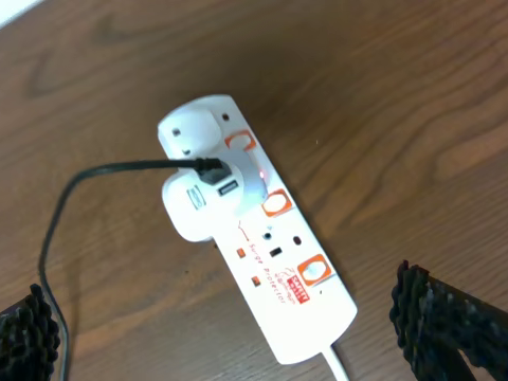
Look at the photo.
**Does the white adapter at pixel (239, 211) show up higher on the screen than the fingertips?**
yes

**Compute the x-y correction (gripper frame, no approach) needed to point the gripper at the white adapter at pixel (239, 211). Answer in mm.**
18 mm right, 36 mm down

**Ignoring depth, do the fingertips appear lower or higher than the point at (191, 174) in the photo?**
lower

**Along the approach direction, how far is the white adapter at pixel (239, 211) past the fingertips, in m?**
about 0.127 m

